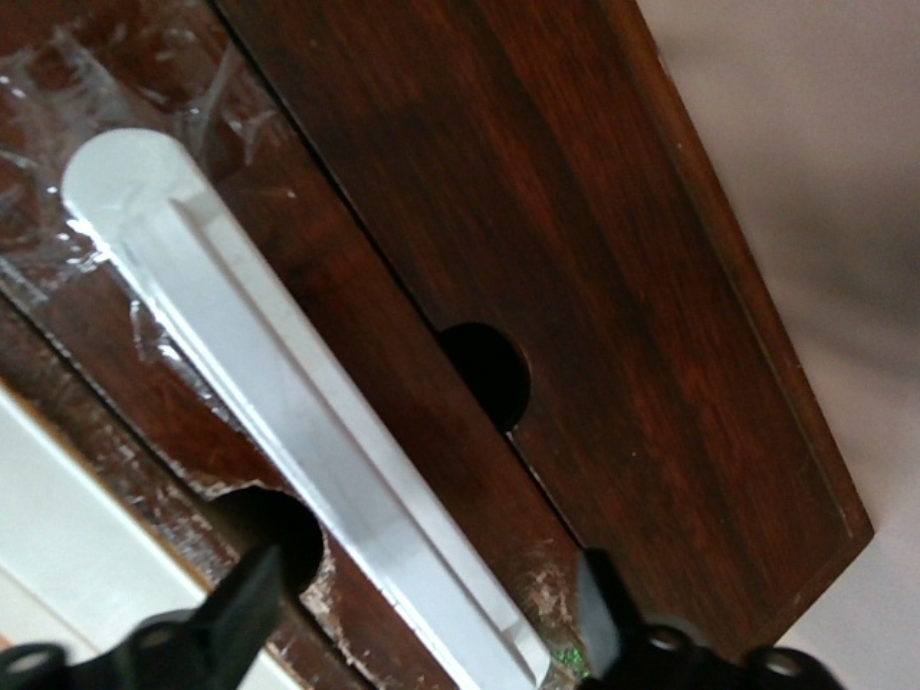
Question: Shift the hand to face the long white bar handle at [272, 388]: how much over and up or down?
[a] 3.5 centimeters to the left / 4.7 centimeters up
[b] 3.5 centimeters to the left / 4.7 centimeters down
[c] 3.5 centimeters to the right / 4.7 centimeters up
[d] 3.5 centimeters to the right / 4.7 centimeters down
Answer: [a] 3.5 centimeters to the left / 4.7 centimeters up

